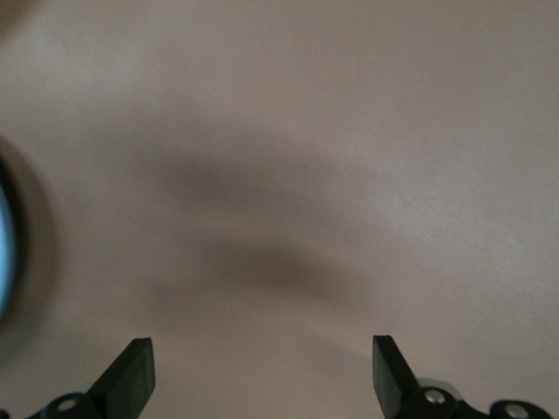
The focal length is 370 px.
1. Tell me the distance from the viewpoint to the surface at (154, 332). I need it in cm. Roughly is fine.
Roughly 25 cm.
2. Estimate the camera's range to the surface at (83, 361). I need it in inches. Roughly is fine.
It's about 10 in away.
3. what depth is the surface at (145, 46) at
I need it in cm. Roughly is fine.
About 24 cm from the camera.
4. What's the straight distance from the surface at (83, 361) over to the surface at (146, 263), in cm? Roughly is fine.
Just about 9 cm.
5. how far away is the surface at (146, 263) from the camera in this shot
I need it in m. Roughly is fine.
I'd estimate 0.25 m.
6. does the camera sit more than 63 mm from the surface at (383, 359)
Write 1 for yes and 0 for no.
1
